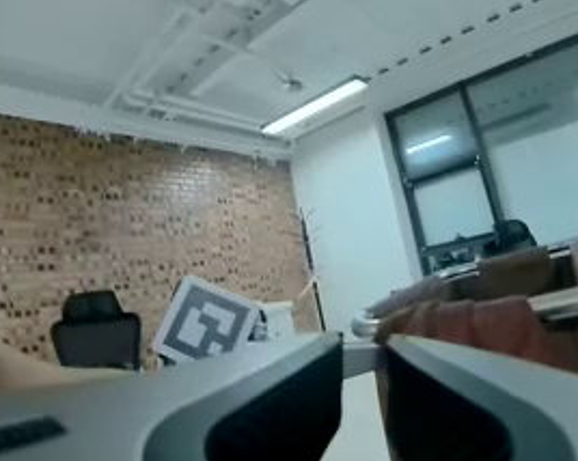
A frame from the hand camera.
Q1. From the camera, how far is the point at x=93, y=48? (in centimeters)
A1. Approx. 229.6 cm

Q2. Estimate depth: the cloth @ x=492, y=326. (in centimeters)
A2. Approx. 25.4 cm

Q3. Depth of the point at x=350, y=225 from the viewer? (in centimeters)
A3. Approx. 385.8 cm

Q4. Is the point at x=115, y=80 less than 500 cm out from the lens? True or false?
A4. True

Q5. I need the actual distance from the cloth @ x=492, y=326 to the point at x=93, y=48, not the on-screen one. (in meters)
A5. Approx. 3.097 m

